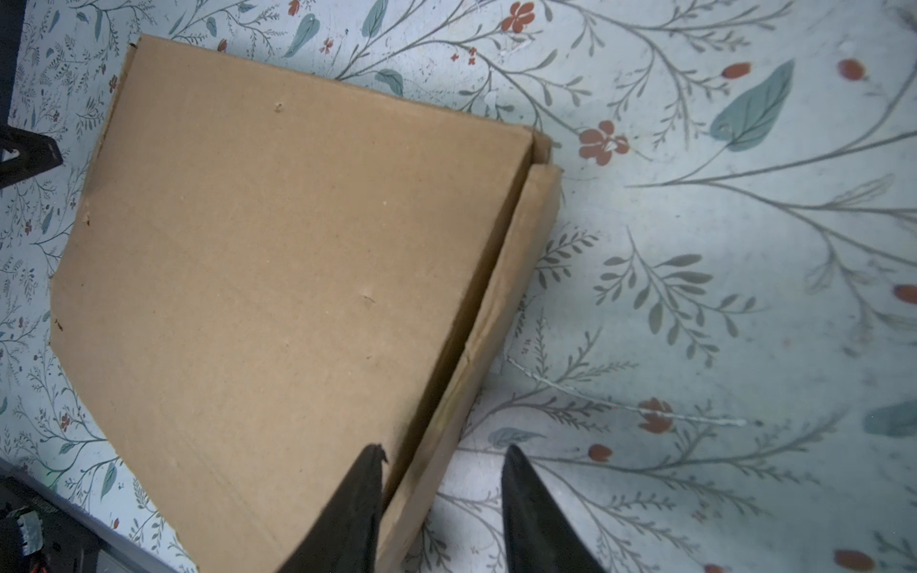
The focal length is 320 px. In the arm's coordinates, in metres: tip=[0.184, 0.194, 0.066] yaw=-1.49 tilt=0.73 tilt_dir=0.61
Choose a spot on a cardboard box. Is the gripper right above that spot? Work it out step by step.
Cardboard box: at (313, 225)
Spot straight below the gripper: (490, 415)
Offset right in the picture ≈ -0.054 m
Offset up in the picture ≈ 0.075 m
Picture right, in the arm's axes = (cos(yaw), sin(yaw)) = (cos(-1.49), sin(-1.49)) = (0.081, -0.997)
Picture up, in the arm's axes = (-sin(yaw), cos(yaw)) = (0.997, 0.081)
Move = offset right × picture right + offset up × picture up = -0.054 × (0.081, -0.997) + 0.075 × (0.997, 0.081) = (0.070, 0.060) m
Goal = tip + move = (0.184, 0.194) + (0.070, 0.060) = (0.254, 0.254) m
Length of the move = √(0.070² + 0.060²) = 0.092 m
Lined up (within 0.02 m)? 0.092 ≥ 0.02, so no
